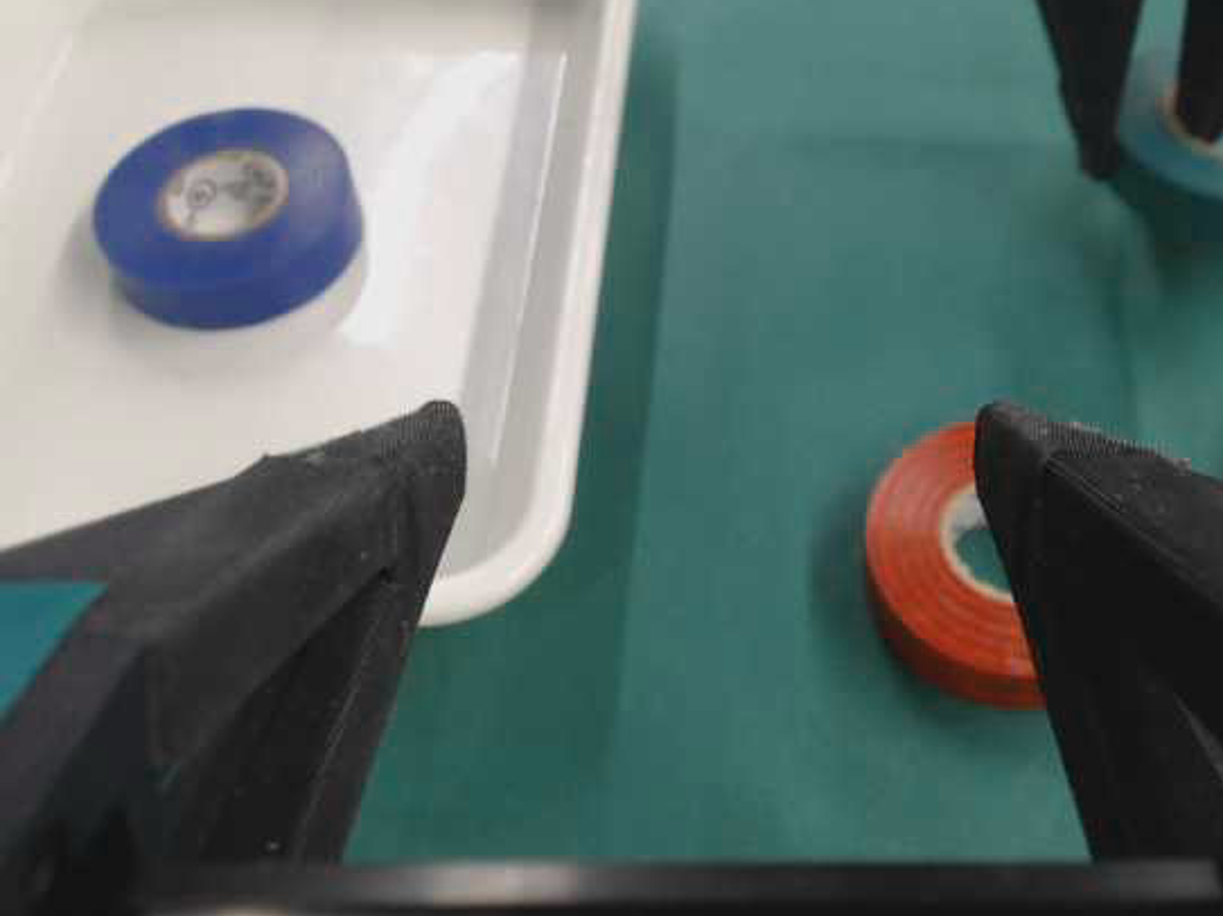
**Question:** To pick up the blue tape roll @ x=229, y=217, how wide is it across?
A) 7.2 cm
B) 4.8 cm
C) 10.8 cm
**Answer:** A) 7.2 cm

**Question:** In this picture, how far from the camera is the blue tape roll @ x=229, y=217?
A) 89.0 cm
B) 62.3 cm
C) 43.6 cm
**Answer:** C) 43.6 cm

